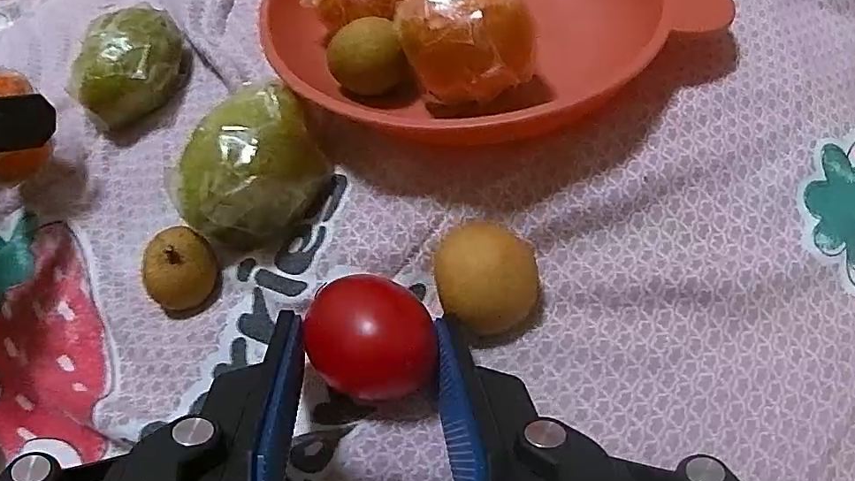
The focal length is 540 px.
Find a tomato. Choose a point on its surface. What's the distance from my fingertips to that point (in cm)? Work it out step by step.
Where the fingertips would meet: at (371, 345), depth ≈ 12.9 cm
Tomato: at (370, 334), depth ≈ 10.6 cm
Forward = object depth - fingertip depth = 10.6 - 12.9 = -2.3 cm
Right of the fingertips ≈ -0.1 cm
Down from the fingertips ≈ -0.9 cm
Distance = √(forward² + right² + down²) = √((-2.3)² + (-0.1)² + (-0.9)²) = 2.5 cm
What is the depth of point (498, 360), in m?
0.12
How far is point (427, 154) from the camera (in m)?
0.15
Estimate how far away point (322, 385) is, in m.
0.13
